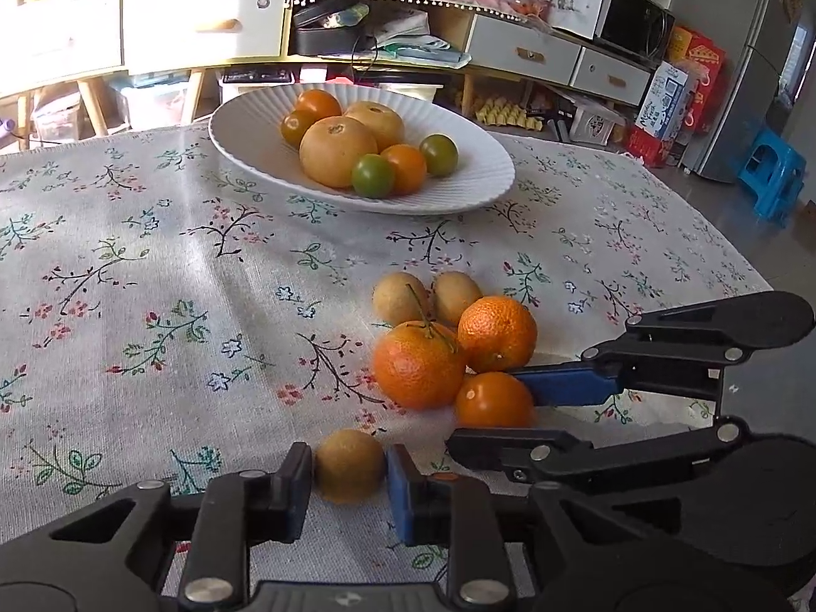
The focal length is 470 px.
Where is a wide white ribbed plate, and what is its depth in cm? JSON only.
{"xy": [262, 135], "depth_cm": 30.0}
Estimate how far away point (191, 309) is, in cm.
20.7
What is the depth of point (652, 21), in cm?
112.0
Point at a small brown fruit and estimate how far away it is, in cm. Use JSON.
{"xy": [350, 464], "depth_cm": 14.2}
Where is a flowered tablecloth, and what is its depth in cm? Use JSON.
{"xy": [124, 307], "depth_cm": 20.0}
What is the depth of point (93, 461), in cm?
14.8
